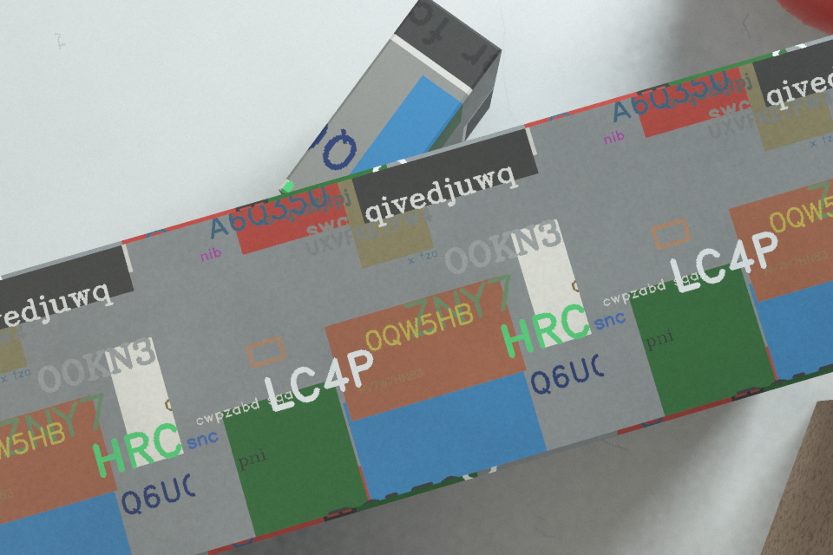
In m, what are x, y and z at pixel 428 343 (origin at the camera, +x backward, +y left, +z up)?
(-0.266, -0.002, -0.010)

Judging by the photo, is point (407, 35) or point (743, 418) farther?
point (743, 418)

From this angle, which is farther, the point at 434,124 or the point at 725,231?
the point at 434,124

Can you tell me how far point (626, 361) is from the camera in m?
0.266

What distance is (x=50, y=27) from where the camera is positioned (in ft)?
1.898

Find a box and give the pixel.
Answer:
(406, 99)

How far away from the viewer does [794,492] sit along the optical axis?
0.548m

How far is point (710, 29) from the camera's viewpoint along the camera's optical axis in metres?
0.578

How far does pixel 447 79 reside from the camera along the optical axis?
48.8 cm

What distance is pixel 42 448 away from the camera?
0.265 m

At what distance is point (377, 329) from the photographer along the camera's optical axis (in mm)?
266

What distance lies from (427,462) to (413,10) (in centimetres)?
24.9

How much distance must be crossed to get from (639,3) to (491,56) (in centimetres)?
11.0

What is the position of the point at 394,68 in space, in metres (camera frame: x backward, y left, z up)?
(-0.488, 0.006, 0.060)

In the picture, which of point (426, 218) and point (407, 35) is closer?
point (426, 218)

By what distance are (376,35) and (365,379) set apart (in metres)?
0.328

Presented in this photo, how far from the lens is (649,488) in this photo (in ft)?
1.850

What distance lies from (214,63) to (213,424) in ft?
1.078
